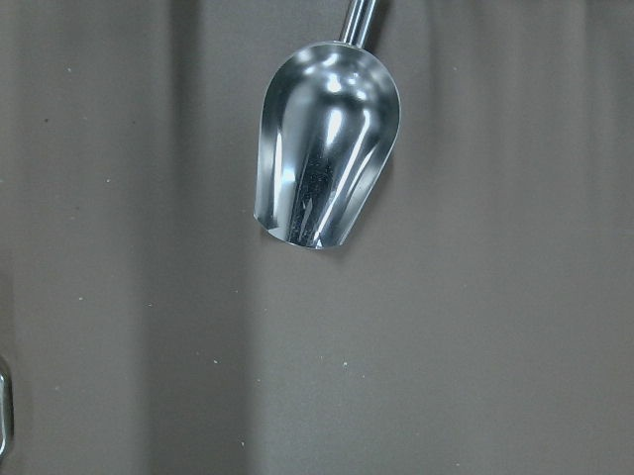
I'd like to know the distance between the metal scoop at [322, 148] and the surface at [540, 284]. Use cm.
Answer: 20.2
Quick one: depth of the metal scoop at [322, 148] in cm?
Answer: 33.4
What's the z-distance of the surface at [111, 150] from the camera in cm?
Answer: 36.1
What depth does the camera see the surface at [320, 71] at in cm?
Answer: 32.7
